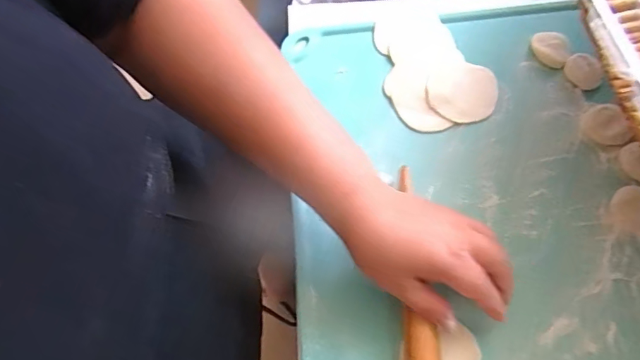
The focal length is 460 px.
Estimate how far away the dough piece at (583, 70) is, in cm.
42.8
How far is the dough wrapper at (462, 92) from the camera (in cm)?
42.7
